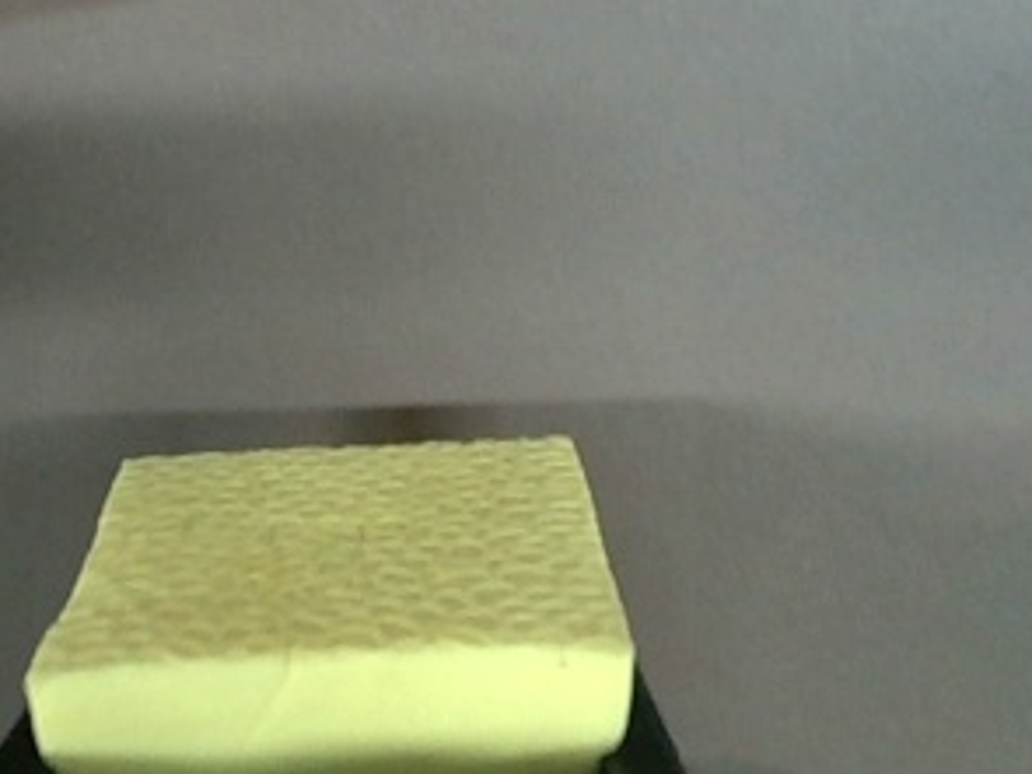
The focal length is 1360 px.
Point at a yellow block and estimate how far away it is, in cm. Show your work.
Pixel: (330, 674)
Endpoints: (36, 730), (620, 730)
Size in the image = 620 - 36 = 584 px
True size ≈ 5.4 cm
Depth = focal length * true size / size in the image = 1360 * 5.4 / 584 = 12.6 cm
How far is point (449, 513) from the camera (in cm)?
15.5
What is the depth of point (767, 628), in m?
0.21
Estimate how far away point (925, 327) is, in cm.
20.5
